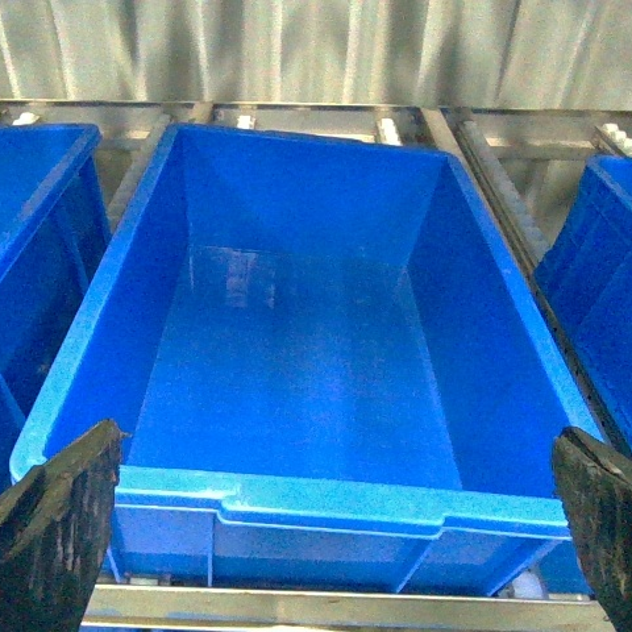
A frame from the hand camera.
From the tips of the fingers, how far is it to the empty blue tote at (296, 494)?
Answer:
189mm
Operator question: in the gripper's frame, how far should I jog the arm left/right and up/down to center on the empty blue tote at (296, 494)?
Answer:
left: 1mm, down: 147mm
